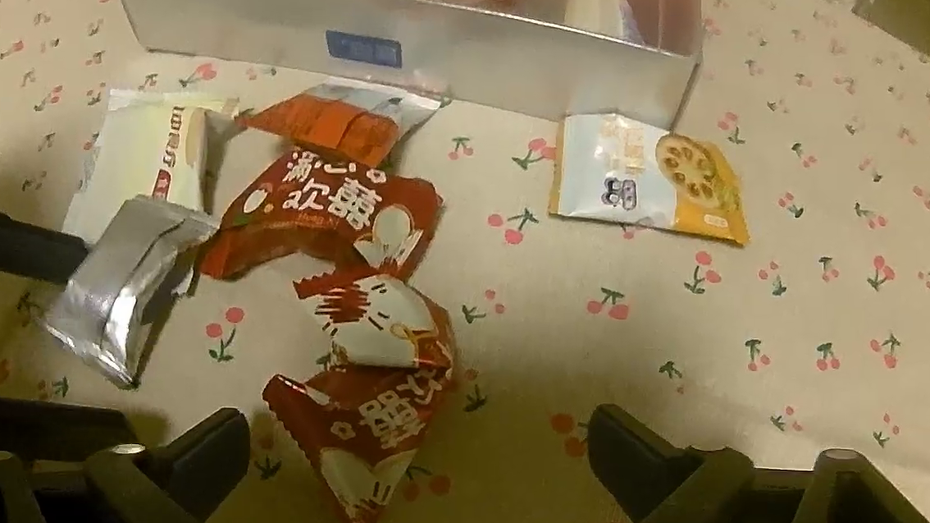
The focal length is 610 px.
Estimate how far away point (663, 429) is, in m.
0.170
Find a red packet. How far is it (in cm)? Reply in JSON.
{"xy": [359, 425], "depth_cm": 14.3}
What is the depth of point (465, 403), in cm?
17.5
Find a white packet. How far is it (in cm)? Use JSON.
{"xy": [149, 151], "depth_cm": 20.9}
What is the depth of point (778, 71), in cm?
26.2
